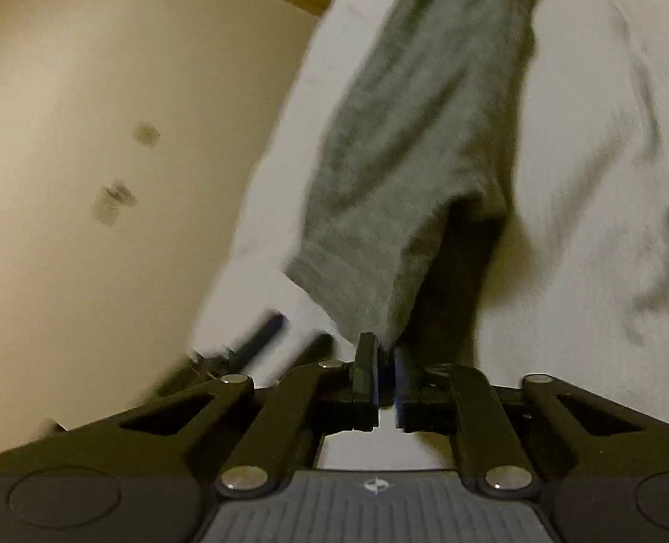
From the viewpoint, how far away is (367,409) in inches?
3.40

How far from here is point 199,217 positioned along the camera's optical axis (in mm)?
1916

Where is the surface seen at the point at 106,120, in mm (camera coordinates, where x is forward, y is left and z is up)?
(1808, 1095, 688)

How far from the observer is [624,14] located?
0.487ft

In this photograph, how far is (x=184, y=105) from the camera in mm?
1981

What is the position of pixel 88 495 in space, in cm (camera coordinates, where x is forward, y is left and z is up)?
(5.2, 3.7, -3.3)

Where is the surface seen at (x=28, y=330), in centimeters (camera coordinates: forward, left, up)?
(152.0, 128.6, -25.6)

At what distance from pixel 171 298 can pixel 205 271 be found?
0.643 feet

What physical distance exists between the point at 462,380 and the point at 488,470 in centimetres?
3.1

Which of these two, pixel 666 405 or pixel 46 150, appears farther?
pixel 46 150

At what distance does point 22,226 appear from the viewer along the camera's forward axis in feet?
5.163

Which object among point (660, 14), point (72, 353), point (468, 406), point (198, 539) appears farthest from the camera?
point (72, 353)

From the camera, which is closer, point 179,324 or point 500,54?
point 500,54

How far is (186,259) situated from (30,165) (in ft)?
2.908

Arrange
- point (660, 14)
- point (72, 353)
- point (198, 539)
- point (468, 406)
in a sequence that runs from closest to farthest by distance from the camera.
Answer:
point (198, 539)
point (468, 406)
point (660, 14)
point (72, 353)

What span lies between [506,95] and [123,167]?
1956 mm

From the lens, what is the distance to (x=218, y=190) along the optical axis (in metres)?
1.977

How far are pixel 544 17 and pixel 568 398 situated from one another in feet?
0.777

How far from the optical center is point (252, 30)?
87.20 inches

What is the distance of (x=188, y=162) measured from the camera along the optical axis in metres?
1.942

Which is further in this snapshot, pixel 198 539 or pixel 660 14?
pixel 660 14

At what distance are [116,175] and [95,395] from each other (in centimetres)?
94.8

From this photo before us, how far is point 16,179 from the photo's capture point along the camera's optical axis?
158.8 centimetres
